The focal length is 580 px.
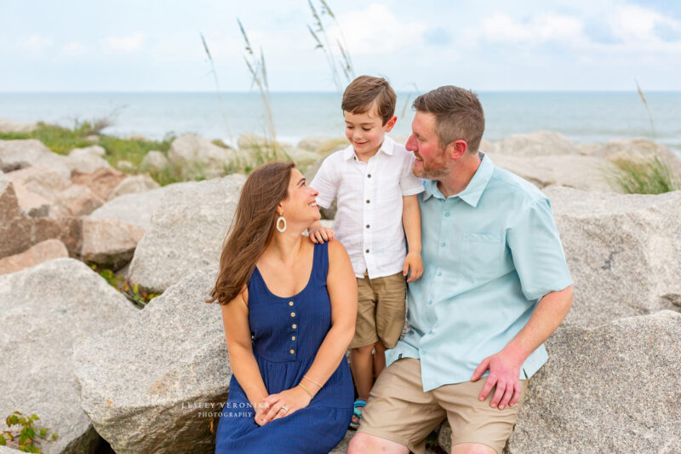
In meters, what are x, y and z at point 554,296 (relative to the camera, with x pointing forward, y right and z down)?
(2.48, 0.91, 0.30)

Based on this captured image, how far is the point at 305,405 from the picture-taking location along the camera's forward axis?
2527mm

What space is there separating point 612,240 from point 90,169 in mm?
9401

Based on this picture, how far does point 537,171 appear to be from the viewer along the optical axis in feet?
23.1

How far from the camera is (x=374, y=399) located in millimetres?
2727

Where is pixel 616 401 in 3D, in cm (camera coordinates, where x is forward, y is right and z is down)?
(247, 117, 74)

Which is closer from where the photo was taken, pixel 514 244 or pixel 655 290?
pixel 514 244

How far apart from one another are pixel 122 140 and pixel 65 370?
45.0 ft

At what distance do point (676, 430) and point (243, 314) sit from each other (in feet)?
6.04

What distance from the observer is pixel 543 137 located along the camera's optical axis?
13.3 metres

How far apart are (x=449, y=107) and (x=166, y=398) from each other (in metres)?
1.85

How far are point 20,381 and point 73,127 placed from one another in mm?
16220

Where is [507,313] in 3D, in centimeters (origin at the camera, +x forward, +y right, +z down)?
(261, 75, 39)

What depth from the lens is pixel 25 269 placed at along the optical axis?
13.1ft

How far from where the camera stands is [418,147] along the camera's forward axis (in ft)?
8.63

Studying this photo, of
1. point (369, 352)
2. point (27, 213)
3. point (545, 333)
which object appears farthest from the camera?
point (27, 213)

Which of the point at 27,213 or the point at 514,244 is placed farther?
the point at 27,213

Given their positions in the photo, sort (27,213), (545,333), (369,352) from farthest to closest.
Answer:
(27,213)
(369,352)
(545,333)

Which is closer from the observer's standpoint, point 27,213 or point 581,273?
point 581,273

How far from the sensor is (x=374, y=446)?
2549 millimetres

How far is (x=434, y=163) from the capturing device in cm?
262

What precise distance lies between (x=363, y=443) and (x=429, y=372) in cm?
42

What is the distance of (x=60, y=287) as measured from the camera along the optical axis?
3875 millimetres
